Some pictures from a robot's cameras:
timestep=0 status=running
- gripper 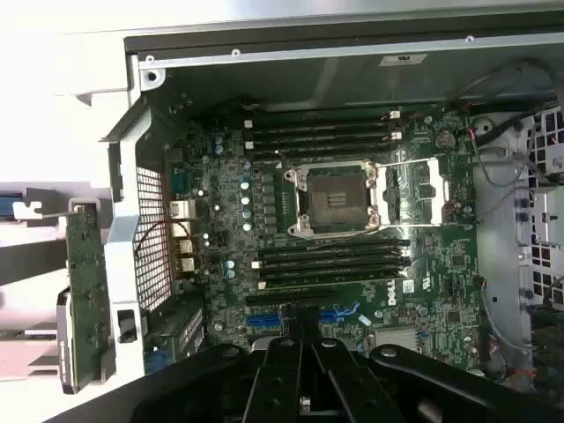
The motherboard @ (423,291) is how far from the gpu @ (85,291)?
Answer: 12.8 inches
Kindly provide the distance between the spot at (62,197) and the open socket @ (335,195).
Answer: 11.2 inches
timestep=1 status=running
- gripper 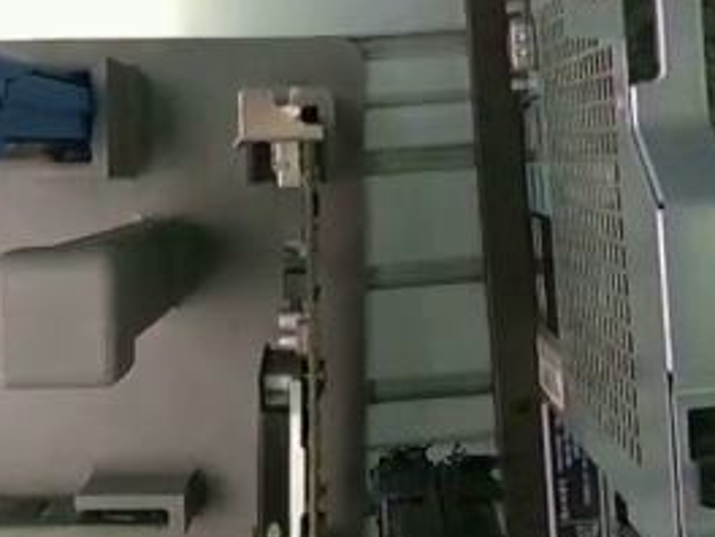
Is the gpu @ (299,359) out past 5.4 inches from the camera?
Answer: Yes
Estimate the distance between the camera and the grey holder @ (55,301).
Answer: 9.0 inches
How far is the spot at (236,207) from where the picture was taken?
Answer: 14.4 inches
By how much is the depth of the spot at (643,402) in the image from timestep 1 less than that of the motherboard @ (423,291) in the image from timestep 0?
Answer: 5.1 inches
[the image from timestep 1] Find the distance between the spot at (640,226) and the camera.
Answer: 8.4 inches
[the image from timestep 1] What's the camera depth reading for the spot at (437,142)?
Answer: 14.5 inches
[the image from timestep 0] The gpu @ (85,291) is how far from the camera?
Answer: 12.0 inches
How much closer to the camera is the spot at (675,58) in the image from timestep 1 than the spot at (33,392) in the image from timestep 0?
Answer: 6.2 inches
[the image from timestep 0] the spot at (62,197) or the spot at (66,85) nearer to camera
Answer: The spot at (66,85)
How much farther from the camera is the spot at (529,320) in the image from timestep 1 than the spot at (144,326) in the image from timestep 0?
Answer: 5.6 inches
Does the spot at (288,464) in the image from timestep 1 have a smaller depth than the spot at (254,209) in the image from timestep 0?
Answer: Yes
